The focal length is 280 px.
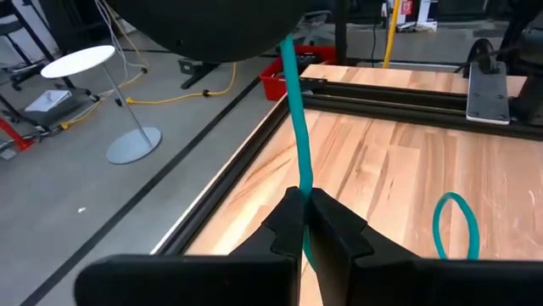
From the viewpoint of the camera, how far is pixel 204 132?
2.000 m

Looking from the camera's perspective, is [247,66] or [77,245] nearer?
[77,245]

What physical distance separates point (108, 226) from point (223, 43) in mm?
1724

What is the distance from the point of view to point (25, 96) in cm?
301.1

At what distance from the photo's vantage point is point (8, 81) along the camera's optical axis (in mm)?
3349

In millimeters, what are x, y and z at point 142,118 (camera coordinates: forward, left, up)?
(2323, 1121, 316)

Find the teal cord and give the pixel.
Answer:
[303, 180]

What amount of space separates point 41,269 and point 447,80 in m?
1.864

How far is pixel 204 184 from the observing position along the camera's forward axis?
5.251 feet

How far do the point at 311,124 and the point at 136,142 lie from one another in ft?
6.178

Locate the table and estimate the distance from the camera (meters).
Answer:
(454,223), 0.305 meters

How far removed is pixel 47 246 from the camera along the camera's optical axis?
1.470 m

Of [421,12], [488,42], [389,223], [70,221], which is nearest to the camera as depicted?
[389,223]

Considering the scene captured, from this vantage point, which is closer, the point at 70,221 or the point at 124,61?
the point at 70,221

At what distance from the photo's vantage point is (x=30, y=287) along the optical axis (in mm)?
1297

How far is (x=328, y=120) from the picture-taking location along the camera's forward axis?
1.591 feet

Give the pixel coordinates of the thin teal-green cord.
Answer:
(297, 127)

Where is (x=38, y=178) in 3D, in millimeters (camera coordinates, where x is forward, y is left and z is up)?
(1965, 1703, -161)

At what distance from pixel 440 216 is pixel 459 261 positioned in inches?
13.03

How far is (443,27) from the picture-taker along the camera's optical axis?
259.2 cm
